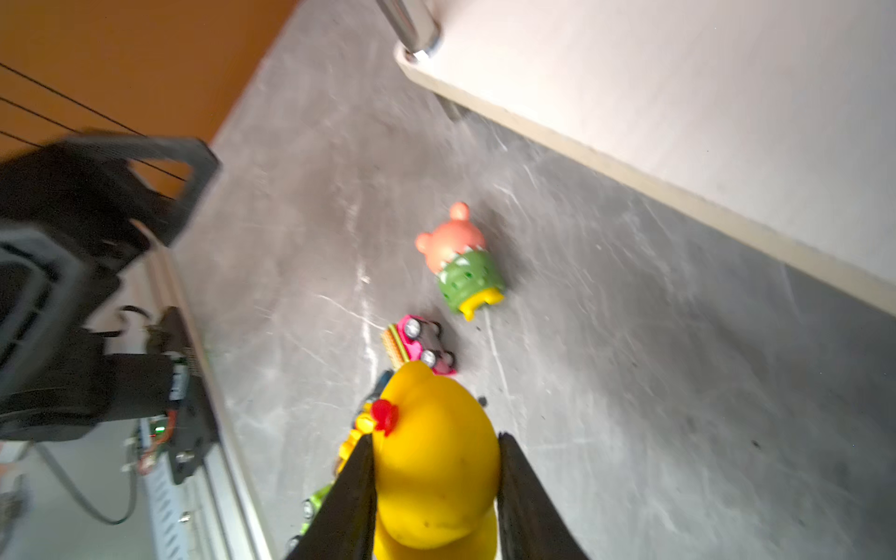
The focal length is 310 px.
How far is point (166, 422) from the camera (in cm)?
34.5
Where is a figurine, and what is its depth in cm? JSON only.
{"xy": [458, 259], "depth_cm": 19.3}
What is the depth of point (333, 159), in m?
0.337
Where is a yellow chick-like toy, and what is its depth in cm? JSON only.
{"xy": [437, 456], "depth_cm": 7.5}
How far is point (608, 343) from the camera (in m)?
0.181
